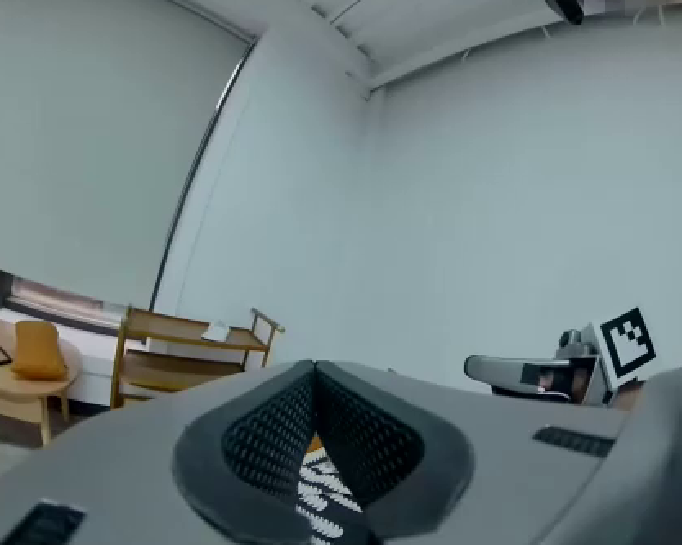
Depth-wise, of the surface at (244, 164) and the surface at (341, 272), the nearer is the surface at (244, 164).
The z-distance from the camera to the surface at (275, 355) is 155 cm.
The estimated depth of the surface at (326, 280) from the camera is 173 cm.
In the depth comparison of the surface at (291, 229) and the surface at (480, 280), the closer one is the surface at (480, 280).
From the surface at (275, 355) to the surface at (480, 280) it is 126 cm.
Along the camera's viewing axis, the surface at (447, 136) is 133 cm out.
